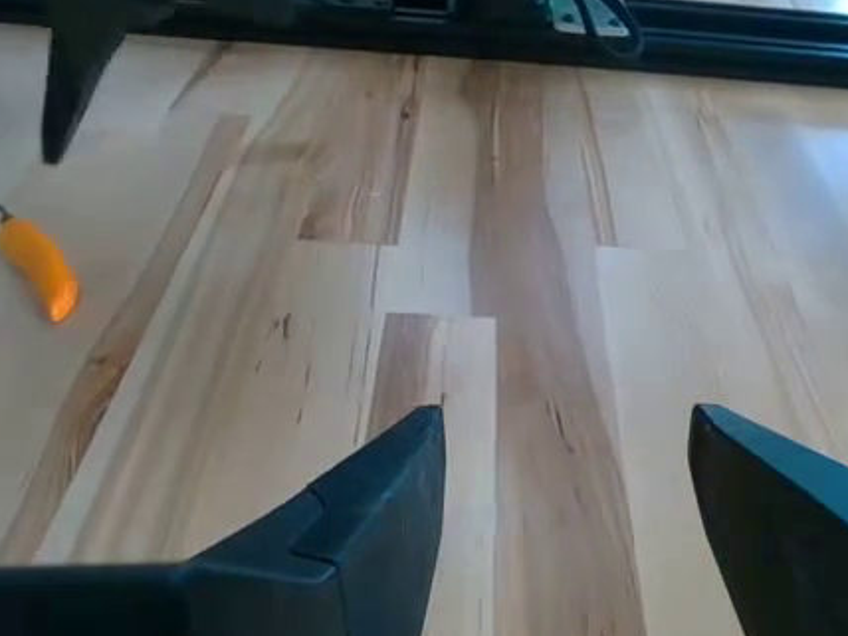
[request] What is the remaining forward travel for the fingers to reach the small orange pepper @ 28,250 in mm?
[reply] 145 millimeters
[request] does the gripper need to shift left to line up with the small orange pepper @ 28,250
[reply] yep
